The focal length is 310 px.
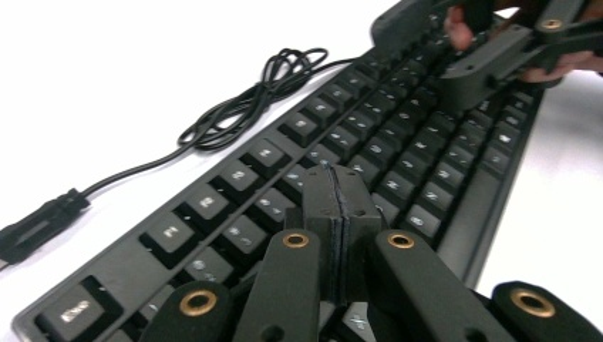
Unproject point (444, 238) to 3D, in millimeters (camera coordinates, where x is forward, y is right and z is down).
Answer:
(146, 68, 32)

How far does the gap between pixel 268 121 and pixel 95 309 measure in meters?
0.132

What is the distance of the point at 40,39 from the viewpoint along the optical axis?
0.207 metres

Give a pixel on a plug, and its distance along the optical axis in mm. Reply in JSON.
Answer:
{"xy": [44, 223], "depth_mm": 127}

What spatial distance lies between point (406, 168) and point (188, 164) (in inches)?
4.65

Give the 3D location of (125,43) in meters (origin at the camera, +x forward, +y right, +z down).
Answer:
(0.221, -0.127, -0.092)

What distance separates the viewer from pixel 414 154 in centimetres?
17.4

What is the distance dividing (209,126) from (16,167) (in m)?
0.094

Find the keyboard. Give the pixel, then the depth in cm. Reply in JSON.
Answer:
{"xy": [370, 151], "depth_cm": 16.8}

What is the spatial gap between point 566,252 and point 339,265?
17.2cm

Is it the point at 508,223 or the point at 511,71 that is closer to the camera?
the point at 511,71

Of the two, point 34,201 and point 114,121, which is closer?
point 34,201

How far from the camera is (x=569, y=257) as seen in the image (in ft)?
0.569

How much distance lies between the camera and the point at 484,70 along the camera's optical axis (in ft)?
0.450

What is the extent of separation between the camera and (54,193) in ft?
0.477

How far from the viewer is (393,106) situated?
0.197 metres

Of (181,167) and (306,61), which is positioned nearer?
(181,167)

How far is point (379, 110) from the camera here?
7.49 inches

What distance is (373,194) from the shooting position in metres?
0.151
